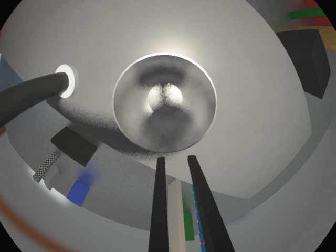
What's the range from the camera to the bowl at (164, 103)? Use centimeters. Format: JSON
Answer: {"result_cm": 25.5}
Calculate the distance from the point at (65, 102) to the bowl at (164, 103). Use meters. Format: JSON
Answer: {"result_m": 0.285}
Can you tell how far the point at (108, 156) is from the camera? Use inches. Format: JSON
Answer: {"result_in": 56.2}
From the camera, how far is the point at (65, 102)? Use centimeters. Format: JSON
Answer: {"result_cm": 25.1}
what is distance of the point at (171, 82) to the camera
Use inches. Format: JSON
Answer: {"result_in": 9.2}
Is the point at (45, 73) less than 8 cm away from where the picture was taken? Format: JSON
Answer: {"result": false}
